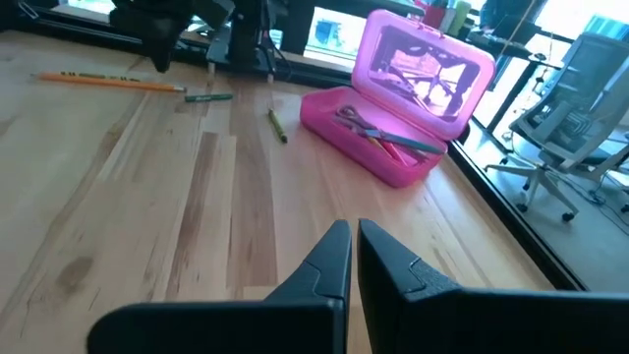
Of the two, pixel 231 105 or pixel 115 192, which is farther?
pixel 231 105

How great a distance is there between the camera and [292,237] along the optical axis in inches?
12.65

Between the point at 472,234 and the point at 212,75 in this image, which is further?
the point at 212,75

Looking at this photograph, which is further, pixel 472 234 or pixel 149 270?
pixel 472 234

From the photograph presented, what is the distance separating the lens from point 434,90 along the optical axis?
0.491 m

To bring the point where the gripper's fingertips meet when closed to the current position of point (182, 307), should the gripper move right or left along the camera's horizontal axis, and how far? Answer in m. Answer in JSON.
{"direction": "left", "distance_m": 0.026}

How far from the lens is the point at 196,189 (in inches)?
13.31

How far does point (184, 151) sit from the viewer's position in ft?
1.248

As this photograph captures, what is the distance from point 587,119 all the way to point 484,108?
1541 mm

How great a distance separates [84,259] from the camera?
24.7 centimetres

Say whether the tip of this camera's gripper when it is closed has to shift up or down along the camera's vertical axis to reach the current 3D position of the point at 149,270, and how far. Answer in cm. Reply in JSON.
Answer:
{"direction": "down", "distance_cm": 5.5}

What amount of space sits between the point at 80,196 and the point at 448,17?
2.369 metres

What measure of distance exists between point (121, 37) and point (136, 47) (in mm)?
32

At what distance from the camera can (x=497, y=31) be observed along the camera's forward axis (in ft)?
8.198

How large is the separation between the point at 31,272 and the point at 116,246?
0.175 feet

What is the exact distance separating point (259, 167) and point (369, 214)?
5.72 inches

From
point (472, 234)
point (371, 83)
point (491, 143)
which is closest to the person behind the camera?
point (472, 234)

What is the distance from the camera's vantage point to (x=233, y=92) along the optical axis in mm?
535

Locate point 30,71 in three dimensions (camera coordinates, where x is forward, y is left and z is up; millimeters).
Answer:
(427, 389, 146)

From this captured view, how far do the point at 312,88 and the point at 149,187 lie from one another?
399 millimetres

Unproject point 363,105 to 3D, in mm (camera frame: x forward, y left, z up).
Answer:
(565, -78, 130)

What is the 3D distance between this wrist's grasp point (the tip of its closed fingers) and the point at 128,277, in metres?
0.215

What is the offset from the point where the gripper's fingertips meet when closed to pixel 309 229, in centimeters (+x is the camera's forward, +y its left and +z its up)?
(22.7, 2.1, -3.4)

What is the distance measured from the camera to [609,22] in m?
3.127

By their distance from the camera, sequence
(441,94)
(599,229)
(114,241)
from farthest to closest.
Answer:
1. (599,229)
2. (441,94)
3. (114,241)

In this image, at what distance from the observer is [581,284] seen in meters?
0.351

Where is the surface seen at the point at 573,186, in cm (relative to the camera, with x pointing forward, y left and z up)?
(261.3, -210.0, -5.9)
